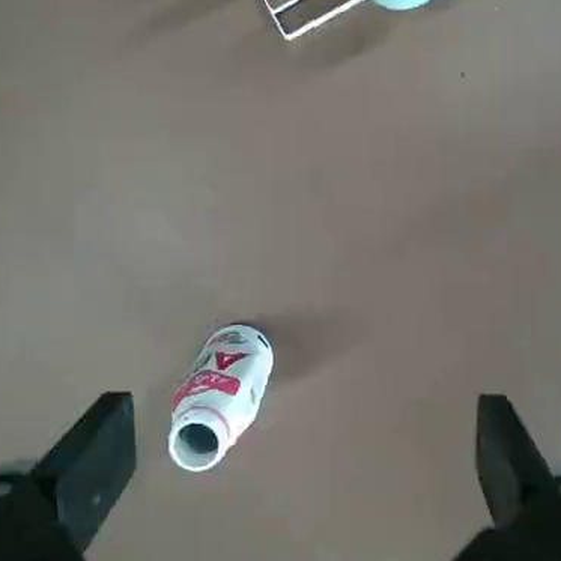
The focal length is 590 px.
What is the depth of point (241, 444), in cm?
57.8
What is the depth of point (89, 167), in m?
0.558
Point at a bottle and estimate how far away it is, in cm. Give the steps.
Location: (218, 391)
Edge pixels: (185, 379), (255, 418)
Apparent span = √((255 − 185)² + (418 − 379)²) = 80 px
Physical span ≈ 6.1 cm
Distance = focal length × physical span ÷ apparent span = 590 × 6.1 ÷ 80 = 45.0 cm
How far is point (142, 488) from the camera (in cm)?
57.7
